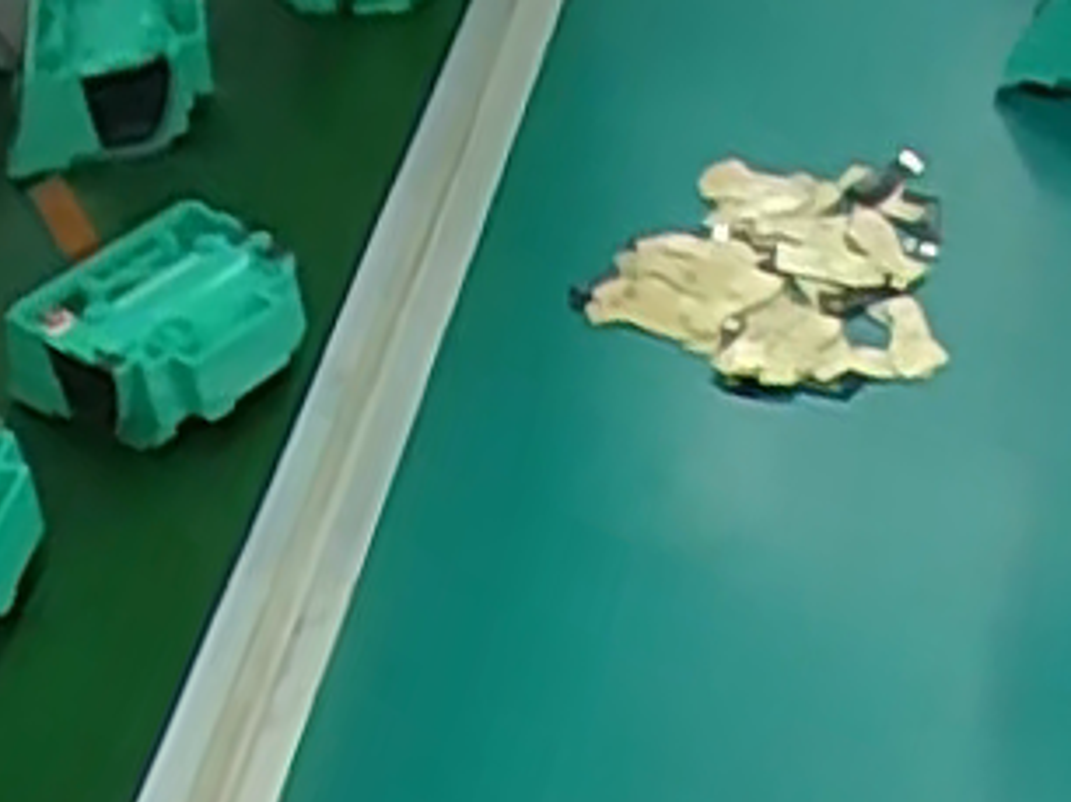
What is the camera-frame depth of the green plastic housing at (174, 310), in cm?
59.3
